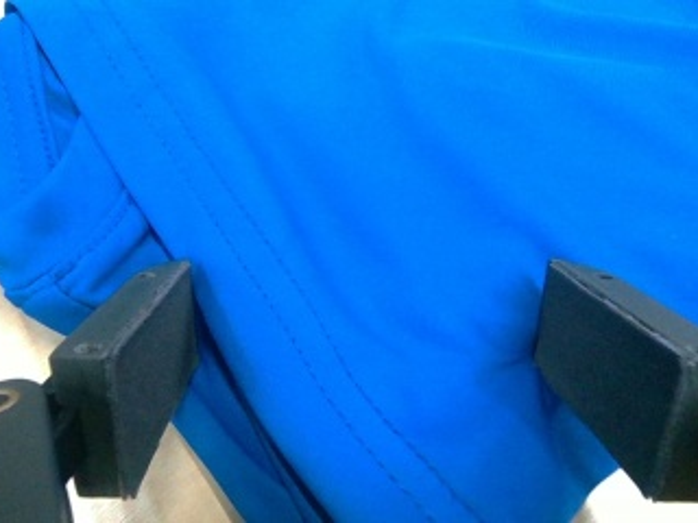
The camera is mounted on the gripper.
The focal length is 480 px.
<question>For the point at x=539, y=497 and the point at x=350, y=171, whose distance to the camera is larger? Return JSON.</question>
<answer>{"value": "point at x=350, y=171"}</answer>
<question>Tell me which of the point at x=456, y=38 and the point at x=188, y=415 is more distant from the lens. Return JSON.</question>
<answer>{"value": "point at x=456, y=38"}</answer>
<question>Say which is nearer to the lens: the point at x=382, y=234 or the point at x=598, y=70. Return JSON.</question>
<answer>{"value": "point at x=382, y=234"}</answer>
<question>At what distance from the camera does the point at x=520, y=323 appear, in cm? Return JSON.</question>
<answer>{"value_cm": 11.1}</answer>
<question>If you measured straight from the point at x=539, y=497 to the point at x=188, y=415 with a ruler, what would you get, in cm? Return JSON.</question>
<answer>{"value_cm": 7.4}</answer>
